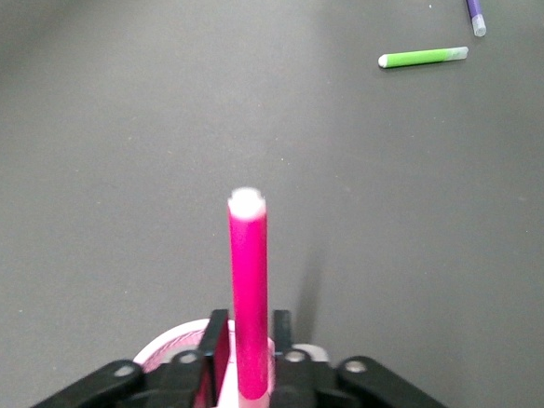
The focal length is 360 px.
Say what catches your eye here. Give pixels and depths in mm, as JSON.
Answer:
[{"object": "pink marker", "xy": [249, 281], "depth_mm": 140}]

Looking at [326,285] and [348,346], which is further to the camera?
[326,285]

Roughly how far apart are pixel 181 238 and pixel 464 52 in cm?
44.7

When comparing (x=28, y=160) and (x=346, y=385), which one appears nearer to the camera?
(x=346, y=385)

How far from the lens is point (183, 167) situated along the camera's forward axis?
1.160ft

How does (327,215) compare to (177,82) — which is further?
(177,82)

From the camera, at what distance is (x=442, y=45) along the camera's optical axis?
19.98 inches

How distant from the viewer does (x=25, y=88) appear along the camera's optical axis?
0.393 m

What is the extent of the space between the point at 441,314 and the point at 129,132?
33.8cm

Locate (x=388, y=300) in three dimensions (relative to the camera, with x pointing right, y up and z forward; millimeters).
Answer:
(97, -80, 296)

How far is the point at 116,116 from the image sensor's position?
1.254 feet

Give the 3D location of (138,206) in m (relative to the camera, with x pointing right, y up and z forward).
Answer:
(-0.120, -0.002, 0.326)

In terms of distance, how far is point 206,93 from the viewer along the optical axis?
0.412m

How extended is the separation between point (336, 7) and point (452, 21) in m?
0.177

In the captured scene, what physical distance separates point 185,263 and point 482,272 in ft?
0.852

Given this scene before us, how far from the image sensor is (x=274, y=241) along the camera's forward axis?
0.318 m

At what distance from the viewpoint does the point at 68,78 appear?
0.408 m

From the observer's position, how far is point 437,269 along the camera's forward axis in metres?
0.315
